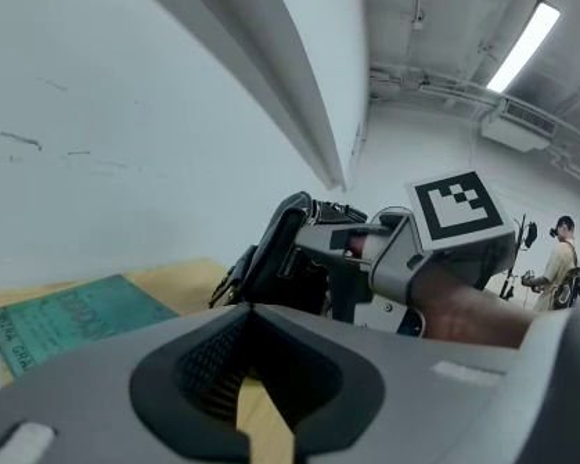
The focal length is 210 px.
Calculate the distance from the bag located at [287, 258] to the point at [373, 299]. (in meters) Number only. 0.142
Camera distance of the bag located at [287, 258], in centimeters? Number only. 28.2
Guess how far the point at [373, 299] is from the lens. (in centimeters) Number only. 15.8
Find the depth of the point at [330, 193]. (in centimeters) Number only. 213.4
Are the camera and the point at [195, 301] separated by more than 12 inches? Yes.
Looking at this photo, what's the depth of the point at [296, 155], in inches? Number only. 42.7
